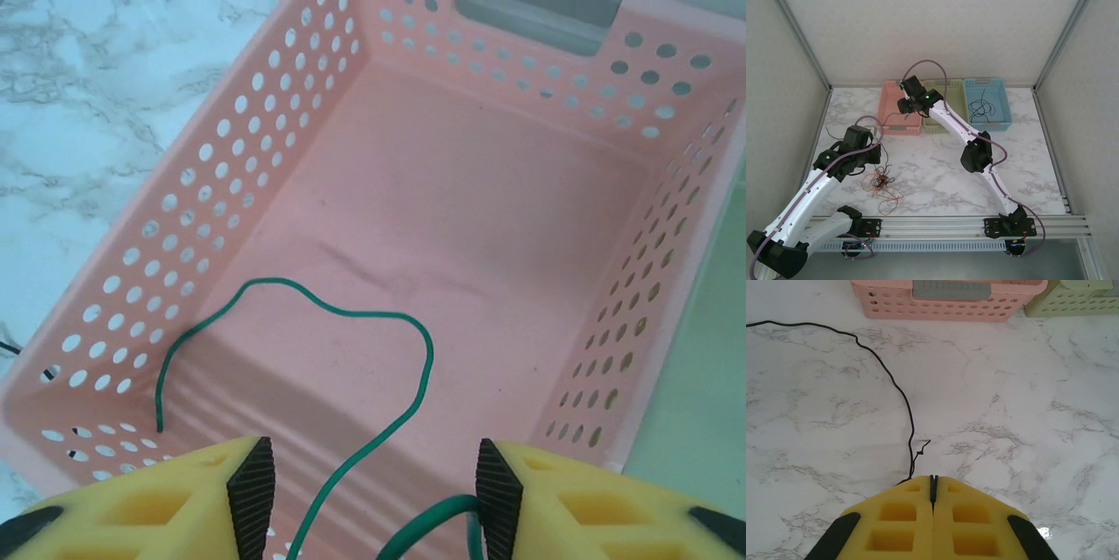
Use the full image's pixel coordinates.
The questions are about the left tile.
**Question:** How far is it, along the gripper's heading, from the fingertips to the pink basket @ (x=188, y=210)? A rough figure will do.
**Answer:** 15 centimetres or so.

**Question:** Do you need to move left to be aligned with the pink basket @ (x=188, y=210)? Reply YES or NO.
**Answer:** YES.

